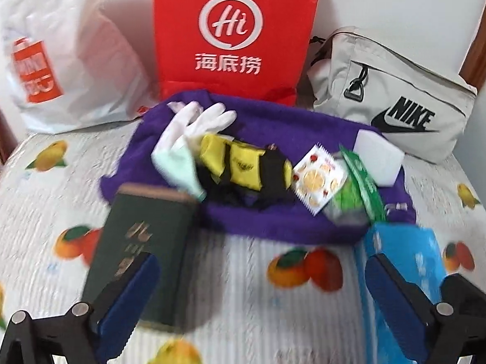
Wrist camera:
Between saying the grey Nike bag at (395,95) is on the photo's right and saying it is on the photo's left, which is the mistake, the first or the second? the second
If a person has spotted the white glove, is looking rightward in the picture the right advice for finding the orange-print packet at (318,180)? yes
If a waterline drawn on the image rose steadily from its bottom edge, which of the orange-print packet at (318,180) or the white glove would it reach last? the white glove
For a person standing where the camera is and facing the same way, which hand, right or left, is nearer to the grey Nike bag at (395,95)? right
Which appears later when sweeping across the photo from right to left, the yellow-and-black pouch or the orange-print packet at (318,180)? the yellow-and-black pouch
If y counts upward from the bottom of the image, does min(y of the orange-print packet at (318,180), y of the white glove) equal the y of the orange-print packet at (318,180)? yes
